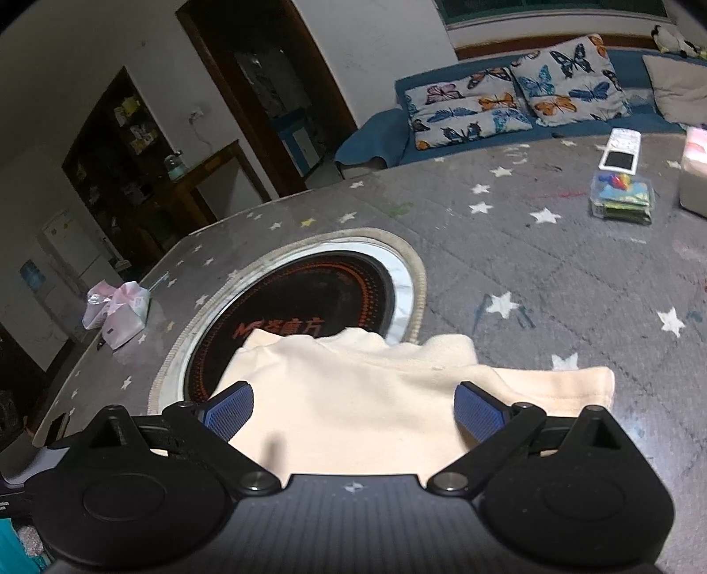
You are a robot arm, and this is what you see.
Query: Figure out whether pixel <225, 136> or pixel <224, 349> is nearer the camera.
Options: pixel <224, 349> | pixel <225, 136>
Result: pixel <224, 349>
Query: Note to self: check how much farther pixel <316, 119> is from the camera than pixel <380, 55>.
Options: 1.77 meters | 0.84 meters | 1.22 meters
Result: 1.77 meters
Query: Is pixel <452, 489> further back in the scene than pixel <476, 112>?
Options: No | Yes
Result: No
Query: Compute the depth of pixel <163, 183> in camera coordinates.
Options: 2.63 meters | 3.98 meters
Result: 2.63 meters
